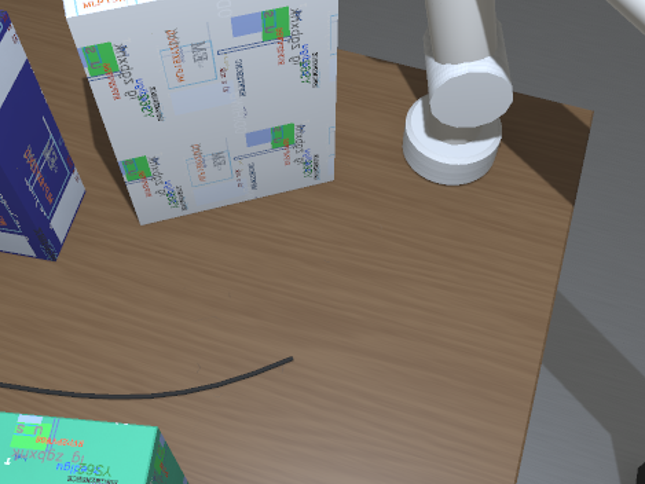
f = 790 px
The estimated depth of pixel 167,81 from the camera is 503 millimeters.
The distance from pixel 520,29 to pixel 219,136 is 1465 millimeters.
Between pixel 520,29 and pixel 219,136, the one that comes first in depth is pixel 219,136.
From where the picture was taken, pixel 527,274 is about 601 millimeters away.
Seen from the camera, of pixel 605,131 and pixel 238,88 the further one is pixel 605,131.
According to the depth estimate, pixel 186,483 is 436 millimeters from the camera.
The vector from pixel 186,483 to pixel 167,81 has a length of 246 millimeters.
